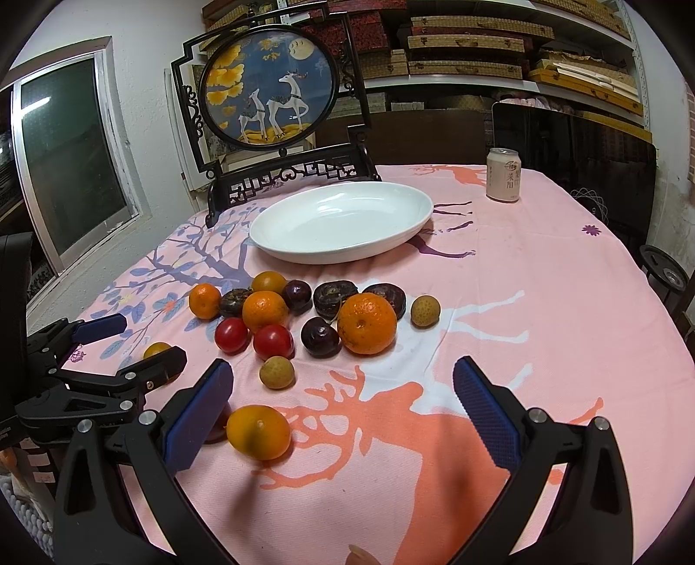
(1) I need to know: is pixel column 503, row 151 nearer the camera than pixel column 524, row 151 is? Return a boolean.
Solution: True
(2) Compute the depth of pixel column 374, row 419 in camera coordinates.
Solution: 0.155 m.
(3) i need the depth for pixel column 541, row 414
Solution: 0.061 m.
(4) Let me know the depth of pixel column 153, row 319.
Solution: 0.283 m.
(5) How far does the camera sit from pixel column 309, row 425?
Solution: 0.158 m.
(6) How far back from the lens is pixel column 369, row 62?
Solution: 0.905 m.
